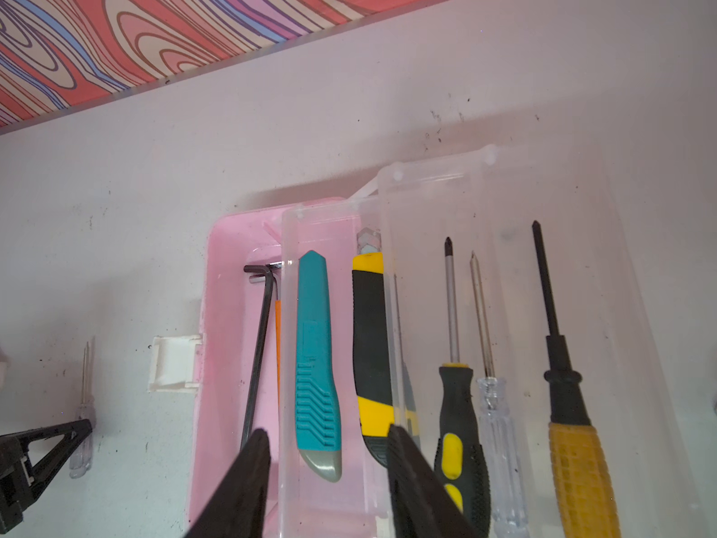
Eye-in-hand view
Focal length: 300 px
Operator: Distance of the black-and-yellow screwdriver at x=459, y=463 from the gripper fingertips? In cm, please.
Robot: Close to 10.0 cm.
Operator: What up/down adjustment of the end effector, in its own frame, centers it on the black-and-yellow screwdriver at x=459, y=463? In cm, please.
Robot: The gripper should go 6.3 cm down.
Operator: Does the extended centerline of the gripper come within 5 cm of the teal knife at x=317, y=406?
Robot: No
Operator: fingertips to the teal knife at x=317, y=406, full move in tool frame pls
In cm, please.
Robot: It's 0.2 cm left, 9.5 cm down and 9.4 cm forward.
